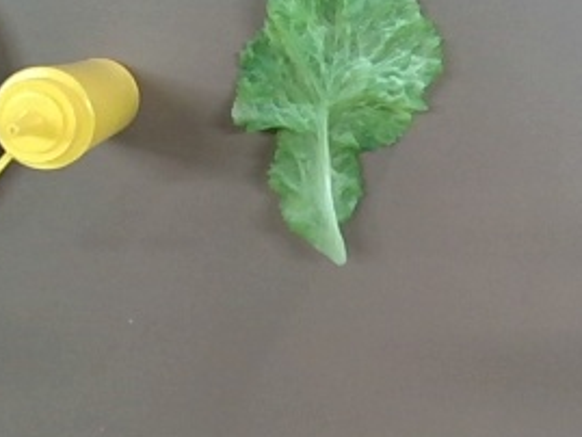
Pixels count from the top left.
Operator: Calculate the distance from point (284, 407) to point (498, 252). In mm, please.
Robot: Approximately 178 millimetres.
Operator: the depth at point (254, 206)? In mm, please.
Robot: 539 millimetres.
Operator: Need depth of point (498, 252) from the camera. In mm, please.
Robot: Estimated at 540 millimetres.
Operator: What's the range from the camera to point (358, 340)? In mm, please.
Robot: It's about 557 millimetres away.
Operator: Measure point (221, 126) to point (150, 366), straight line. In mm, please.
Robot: About 171 millimetres.
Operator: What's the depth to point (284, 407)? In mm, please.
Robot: Looks like 570 millimetres.
